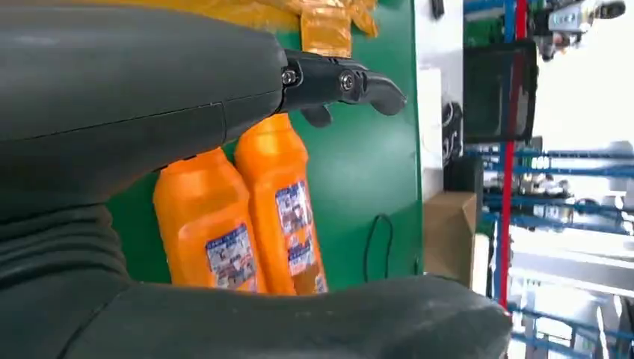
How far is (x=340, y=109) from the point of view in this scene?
546 mm
